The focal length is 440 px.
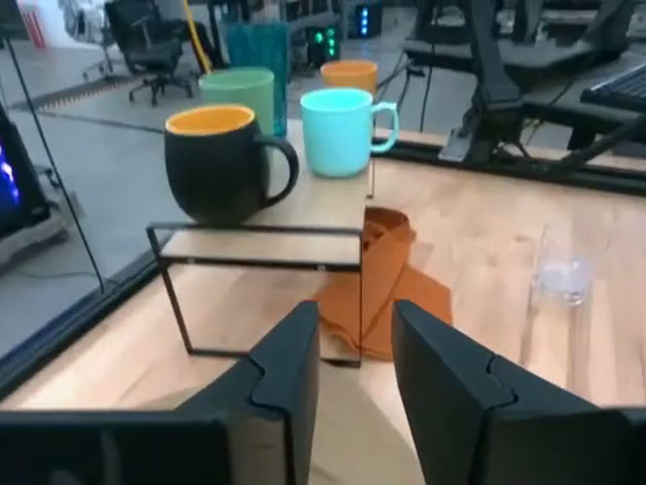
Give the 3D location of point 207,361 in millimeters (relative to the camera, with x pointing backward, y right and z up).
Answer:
(-499, -133, -137)

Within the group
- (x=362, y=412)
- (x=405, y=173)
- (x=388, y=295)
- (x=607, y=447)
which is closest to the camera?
(x=607, y=447)

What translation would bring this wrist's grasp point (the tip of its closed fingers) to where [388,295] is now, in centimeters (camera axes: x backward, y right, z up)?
(-45.5, 7.6, -4.9)

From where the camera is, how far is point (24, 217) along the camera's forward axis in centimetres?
224.5

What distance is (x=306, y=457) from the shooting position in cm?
8.0

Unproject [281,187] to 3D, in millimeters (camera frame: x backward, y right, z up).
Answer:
(-473, -45, 59)

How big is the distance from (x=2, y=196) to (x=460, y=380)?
2.647 metres

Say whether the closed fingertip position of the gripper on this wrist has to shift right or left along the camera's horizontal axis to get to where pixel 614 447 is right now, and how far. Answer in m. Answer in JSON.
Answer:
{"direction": "right", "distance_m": 0.017}

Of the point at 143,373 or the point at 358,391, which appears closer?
the point at 358,391

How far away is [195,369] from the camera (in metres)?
0.488

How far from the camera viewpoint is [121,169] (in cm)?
308.6

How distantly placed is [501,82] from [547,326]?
49.1 centimetres

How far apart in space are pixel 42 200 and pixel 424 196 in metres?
2.257

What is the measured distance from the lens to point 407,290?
577mm

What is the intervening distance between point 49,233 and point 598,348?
2464 millimetres

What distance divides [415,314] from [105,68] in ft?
18.752

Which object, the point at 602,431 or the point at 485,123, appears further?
the point at 485,123

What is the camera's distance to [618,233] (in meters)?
0.686

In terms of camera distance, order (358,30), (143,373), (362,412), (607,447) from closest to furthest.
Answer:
(607,447), (362,412), (143,373), (358,30)

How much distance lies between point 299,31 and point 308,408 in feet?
16.898

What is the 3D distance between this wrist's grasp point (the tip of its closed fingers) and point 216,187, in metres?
0.332

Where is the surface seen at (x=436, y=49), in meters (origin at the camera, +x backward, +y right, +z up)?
(-1.250, 0.325, 0.553)

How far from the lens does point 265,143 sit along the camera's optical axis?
0.417 metres

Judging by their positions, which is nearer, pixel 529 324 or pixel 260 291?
pixel 529 324

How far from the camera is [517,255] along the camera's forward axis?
2.124 feet

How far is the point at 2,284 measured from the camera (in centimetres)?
201.1

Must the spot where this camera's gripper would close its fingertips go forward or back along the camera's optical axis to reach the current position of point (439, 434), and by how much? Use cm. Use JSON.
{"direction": "back", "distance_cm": 3.3}
